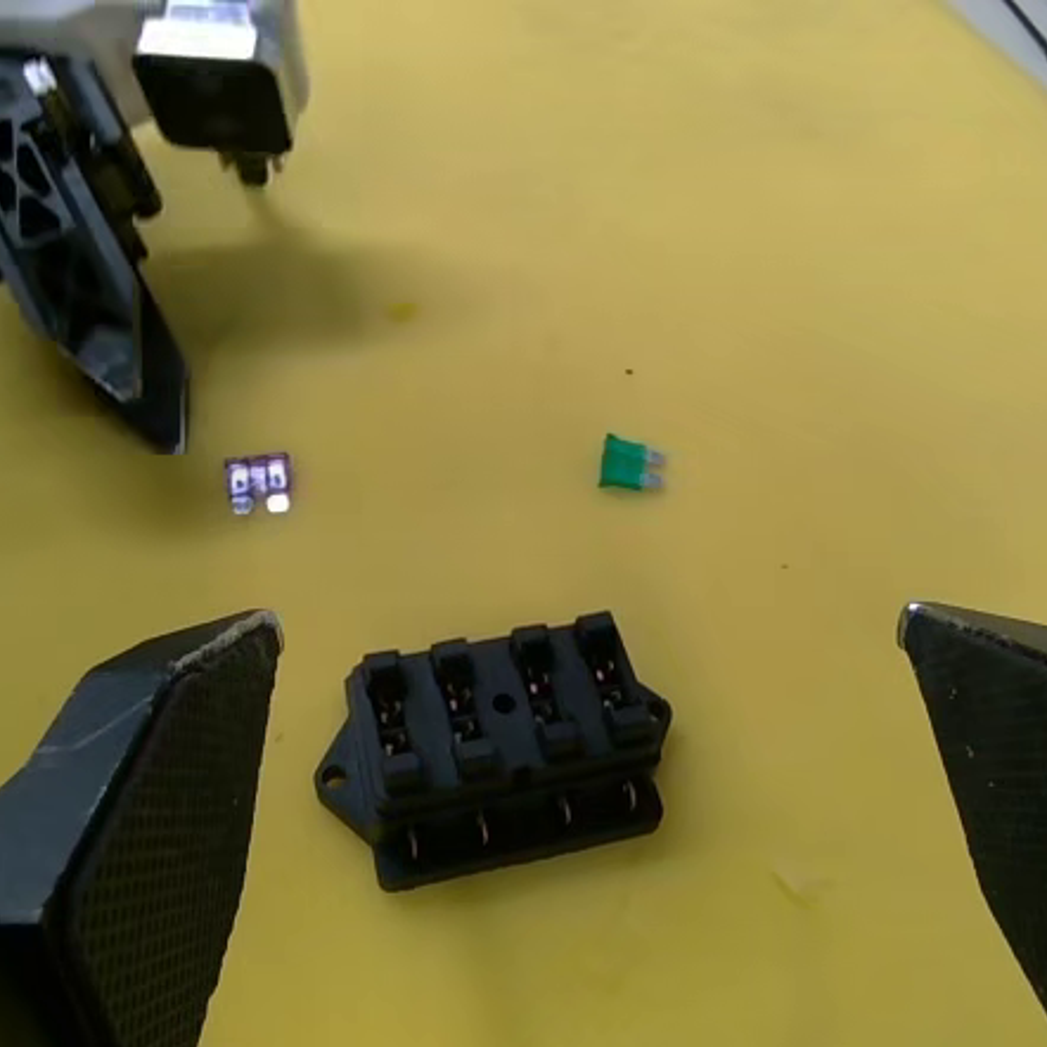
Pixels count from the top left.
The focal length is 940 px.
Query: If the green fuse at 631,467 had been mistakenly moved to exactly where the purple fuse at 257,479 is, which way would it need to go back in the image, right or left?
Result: right
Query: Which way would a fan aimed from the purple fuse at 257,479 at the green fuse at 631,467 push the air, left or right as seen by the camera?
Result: right
